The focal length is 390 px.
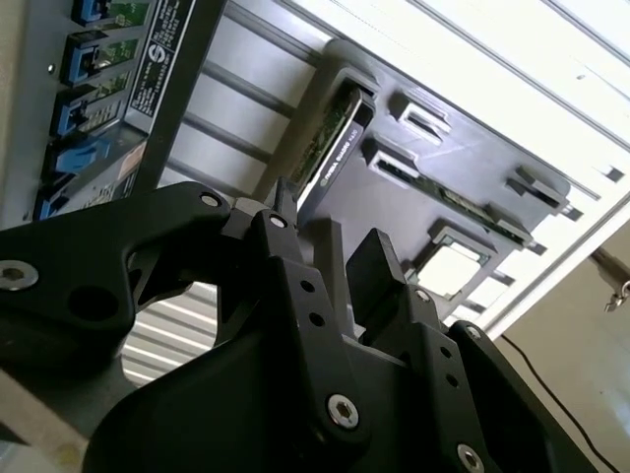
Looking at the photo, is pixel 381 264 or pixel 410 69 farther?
pixel 410 69

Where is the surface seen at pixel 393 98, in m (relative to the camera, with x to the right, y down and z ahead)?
(0.054, -0.095, 0.267)

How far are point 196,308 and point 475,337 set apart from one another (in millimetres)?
316

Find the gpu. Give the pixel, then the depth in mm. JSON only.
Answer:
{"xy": [333, 148], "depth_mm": 211}

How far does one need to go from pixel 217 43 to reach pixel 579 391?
220.5 centimetres

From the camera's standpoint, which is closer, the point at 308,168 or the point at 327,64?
the point at 308,168

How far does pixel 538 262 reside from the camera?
34.6cm

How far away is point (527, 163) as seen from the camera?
0.957 ft

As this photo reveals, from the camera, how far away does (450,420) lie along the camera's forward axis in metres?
0.07

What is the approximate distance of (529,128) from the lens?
284mm

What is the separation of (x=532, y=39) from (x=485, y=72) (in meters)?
0.03

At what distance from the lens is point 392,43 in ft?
0.83

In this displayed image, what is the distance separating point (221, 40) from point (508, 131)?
21.2cm

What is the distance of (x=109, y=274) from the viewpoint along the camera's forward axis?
2.73 inches

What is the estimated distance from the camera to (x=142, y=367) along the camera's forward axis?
0.42 metres

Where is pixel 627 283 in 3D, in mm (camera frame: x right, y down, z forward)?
(378, 57, 464)

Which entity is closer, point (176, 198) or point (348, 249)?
point (176, 198)

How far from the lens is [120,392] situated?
0.06 m
